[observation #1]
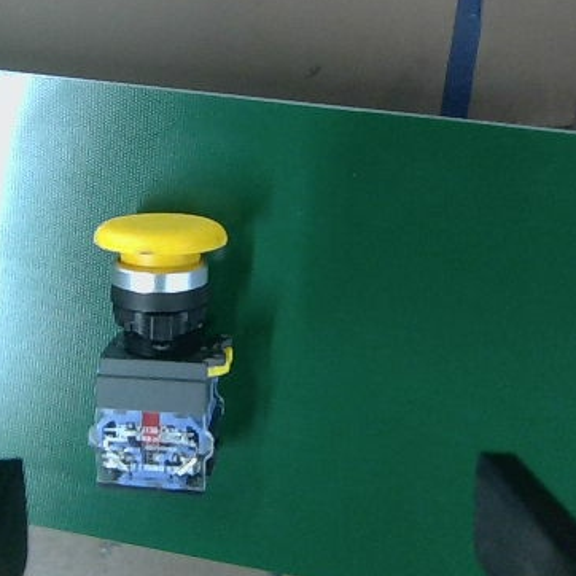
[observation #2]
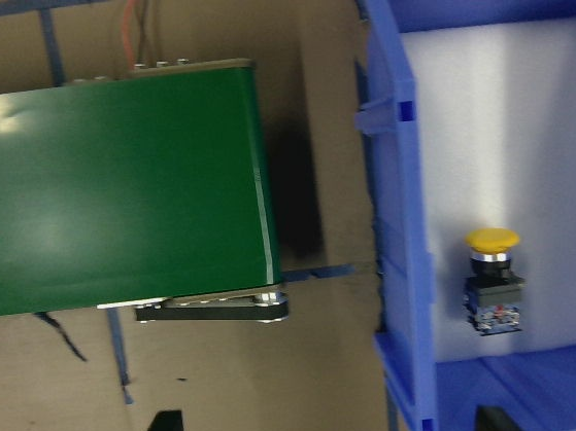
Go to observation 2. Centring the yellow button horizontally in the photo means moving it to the left.
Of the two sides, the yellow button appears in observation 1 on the left.
